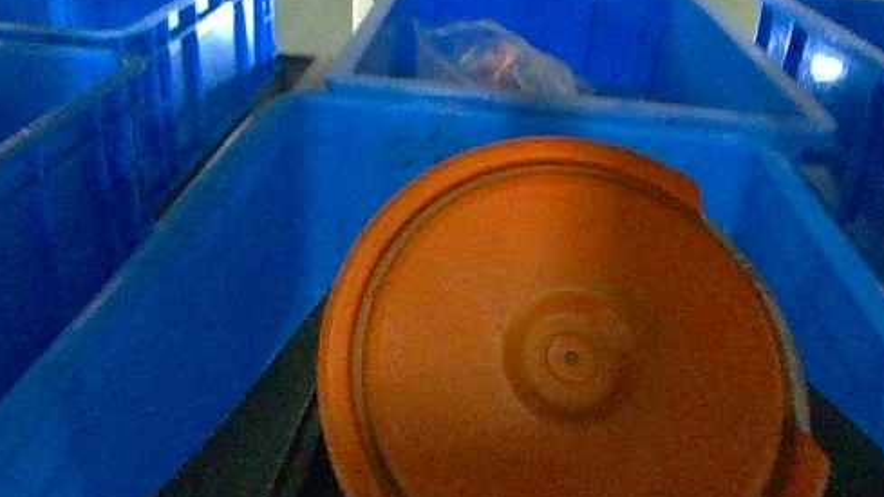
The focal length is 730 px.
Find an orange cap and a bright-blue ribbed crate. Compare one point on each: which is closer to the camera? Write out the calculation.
Orange cap: pixel (557, 371), depth ≈ 6.4 cm
Bright-blue ribbed crate: pixel (51, 479), depth ≈ 23.8 cm
Comparison: 6.4 < 23.8
Closer to the camera: orange cap
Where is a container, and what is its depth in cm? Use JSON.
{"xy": [662, 64], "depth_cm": 88.6}
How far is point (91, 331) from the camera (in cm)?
26.4
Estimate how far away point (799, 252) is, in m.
0.384
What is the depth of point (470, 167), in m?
0.069
